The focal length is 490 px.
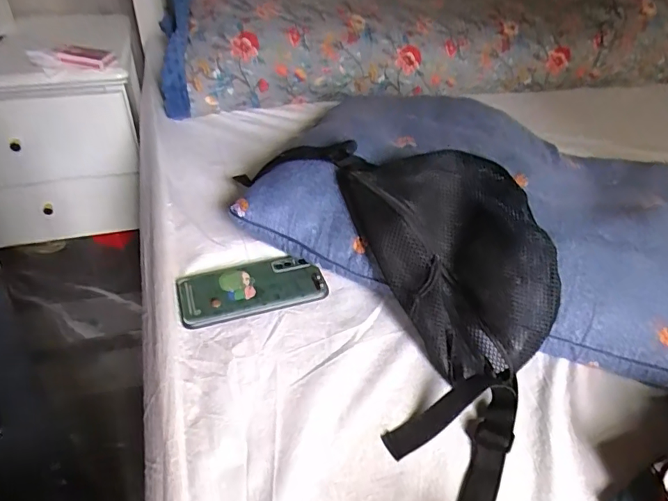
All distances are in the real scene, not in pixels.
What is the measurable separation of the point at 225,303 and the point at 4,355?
7.93 inches

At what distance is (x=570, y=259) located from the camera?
1.642 ft

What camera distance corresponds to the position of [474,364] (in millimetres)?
487

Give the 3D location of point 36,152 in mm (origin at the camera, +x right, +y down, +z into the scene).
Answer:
(-552, -182, 914)

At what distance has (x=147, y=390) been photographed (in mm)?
483

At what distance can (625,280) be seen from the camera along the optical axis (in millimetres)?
492

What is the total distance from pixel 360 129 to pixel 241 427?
1.306ft

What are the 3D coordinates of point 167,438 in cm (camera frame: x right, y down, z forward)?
(-14.3, 16.1, 42.2)

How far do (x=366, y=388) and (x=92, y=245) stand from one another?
88.5 centimetres

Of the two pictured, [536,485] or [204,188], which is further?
[204,188]

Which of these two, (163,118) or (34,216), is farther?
(34,216)

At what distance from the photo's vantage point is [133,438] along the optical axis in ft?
2.911

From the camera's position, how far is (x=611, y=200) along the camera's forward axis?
0.605m

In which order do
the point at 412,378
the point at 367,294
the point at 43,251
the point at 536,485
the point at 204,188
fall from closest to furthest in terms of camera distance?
1. the point at 536,485
2. the point at 412,378
3. the point at 367,294
4. the point at 204,188
5. the point at 43,251

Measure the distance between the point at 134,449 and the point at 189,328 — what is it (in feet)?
1.651

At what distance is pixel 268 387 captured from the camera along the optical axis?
0.470 metres

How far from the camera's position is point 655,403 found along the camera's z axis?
47.3 centimetres

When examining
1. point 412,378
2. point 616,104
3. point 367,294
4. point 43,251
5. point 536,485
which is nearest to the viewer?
point 536,485

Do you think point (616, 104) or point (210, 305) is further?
point (616, 104)

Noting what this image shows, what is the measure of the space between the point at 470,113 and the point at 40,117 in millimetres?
721

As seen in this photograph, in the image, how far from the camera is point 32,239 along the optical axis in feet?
3.438

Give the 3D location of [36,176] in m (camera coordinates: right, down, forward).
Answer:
(-0.573, -0.143, 0.948)

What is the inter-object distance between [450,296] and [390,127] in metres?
0.275
